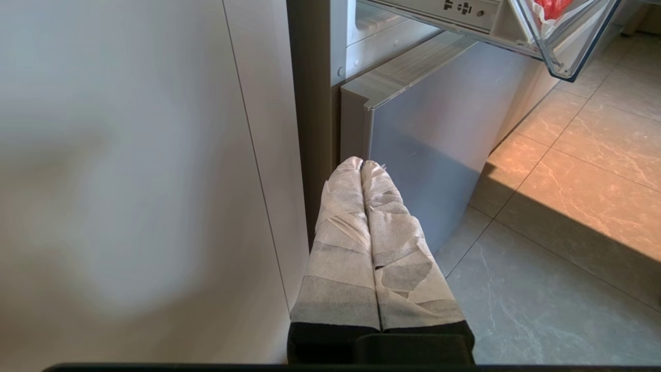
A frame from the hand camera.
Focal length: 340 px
- Between pixel [457, 64] and pixel [510, 314], how far is it? (in millimetres)
- 855 millimetres
- Depth reading at pixel [467, 94]? (in millimetres)
- 564 millimetres
- Estimate, in the real 3D scene, the distance from pixel [216, 86] to pixel [446, 89]. (in millimetres)
- 332 millimetres
- How far is pixel [365, 152] located from pixel [467, 94]? (in millimetres)
- 275 millimetres
